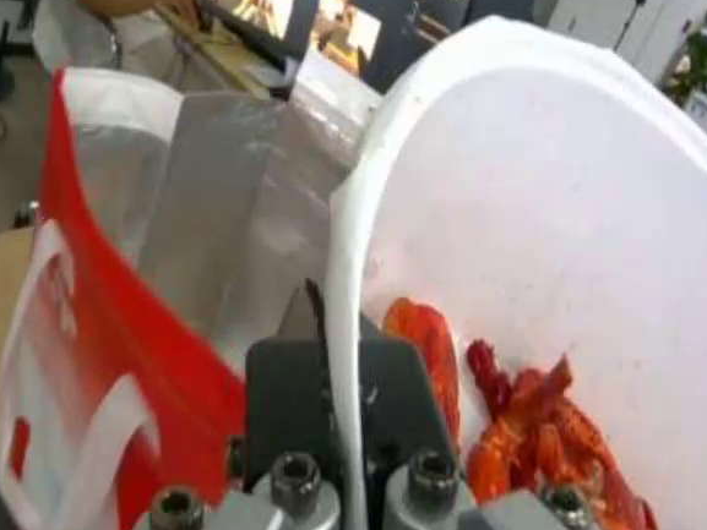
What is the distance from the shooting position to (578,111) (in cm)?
19.9

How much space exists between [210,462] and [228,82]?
1366 mm

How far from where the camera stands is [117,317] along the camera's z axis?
26.9 centimetres

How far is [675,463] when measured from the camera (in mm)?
223

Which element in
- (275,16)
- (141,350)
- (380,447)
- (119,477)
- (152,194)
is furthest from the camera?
(275,16)

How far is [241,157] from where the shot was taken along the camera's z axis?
20.14 inches

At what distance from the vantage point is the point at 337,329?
0.119 m

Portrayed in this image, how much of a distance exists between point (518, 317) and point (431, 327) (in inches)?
1.53

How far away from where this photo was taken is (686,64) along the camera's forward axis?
489.8cm

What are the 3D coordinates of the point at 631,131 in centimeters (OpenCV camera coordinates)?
(8.6, -3.1, 20.5)

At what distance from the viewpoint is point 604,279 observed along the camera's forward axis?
0.221m

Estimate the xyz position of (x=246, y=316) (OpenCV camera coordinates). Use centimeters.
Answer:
(-10.3, 3.6, 55.7)

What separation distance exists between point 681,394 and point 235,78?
4.588ft

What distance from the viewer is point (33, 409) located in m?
0.325

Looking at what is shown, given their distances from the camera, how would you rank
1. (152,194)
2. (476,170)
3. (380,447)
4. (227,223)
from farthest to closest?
(227,223) → (152,194) → (476,170) → (380,447)

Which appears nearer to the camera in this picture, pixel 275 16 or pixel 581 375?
pixel 581 375

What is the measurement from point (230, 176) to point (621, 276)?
359 millimetres

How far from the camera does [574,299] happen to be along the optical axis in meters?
0.223

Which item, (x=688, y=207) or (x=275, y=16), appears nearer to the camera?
(x=688, y=207)

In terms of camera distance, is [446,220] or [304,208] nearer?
[446,220]

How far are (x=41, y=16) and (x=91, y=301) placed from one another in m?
1.943

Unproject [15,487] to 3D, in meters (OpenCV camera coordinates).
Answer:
(-0.199, 0.098, 0.319)

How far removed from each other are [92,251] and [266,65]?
143.1 centimetres
